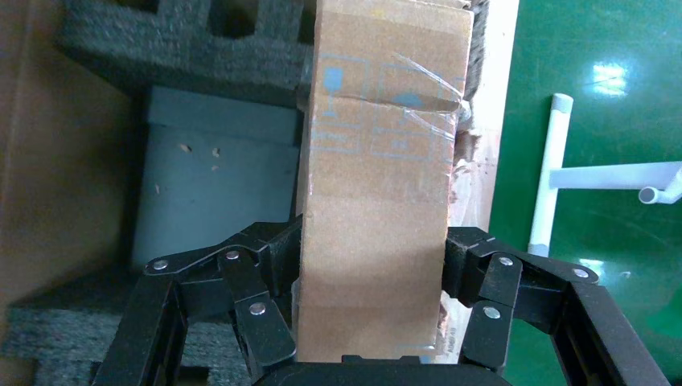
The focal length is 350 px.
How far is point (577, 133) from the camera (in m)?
0.428
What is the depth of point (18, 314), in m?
0.293
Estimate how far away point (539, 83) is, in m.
0.412
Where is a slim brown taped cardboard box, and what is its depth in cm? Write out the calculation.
Location: (392, 43)
Edge pixels: (306, 175), (448, 185)
Apparent size = sqrt((448 - 306)^2 + (185 - 175)^2) = 142 px
Real size: about 5.0 cm
Depth = focal length * real size / apparent size = 350 * 5.0 / 142 = 12.3 cm
